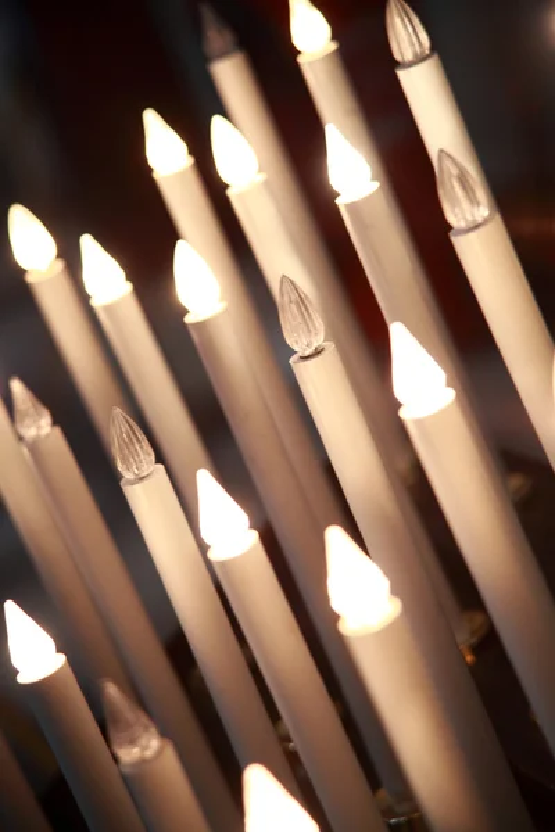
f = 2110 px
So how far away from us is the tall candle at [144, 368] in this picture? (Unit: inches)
36.3 inches
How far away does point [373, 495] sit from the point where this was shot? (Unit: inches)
30.8 inches
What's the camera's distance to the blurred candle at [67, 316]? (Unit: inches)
38.1 inches
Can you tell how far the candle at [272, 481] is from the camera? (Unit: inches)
34.1 inches
